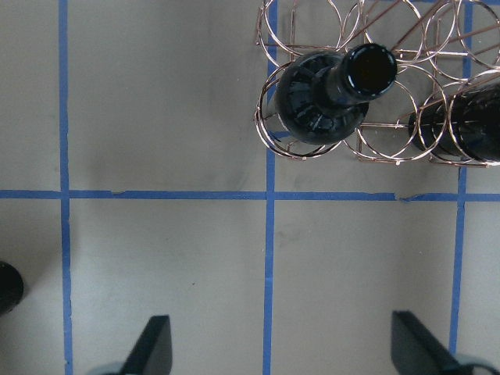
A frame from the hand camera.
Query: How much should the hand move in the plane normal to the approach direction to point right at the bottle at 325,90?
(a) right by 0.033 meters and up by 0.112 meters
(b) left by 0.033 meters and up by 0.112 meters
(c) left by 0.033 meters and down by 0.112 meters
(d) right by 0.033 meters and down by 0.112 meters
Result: (a)
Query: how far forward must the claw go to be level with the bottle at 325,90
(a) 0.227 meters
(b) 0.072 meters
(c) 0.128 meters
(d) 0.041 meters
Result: (b)
